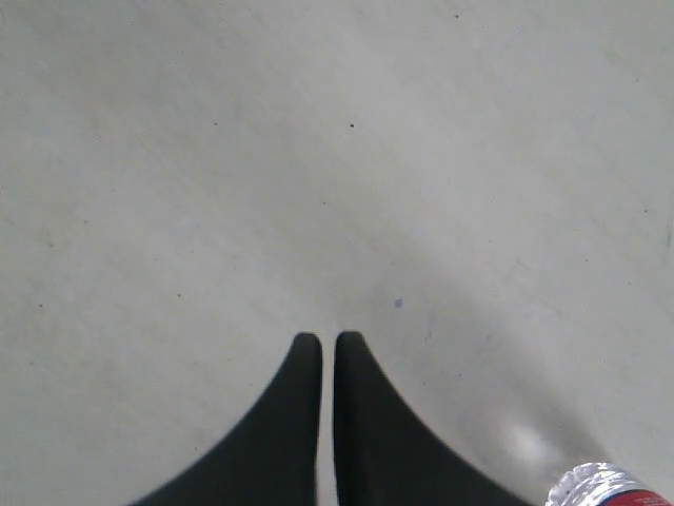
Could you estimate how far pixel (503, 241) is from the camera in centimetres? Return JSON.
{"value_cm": 28.3}
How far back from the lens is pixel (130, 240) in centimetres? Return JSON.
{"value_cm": 25.8}
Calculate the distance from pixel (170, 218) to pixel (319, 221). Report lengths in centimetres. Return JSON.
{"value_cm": 7.5}
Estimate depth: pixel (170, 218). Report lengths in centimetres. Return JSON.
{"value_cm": 26.0}
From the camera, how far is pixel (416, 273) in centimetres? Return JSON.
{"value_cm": 27.7}
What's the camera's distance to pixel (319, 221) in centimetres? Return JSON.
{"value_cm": 27.0}
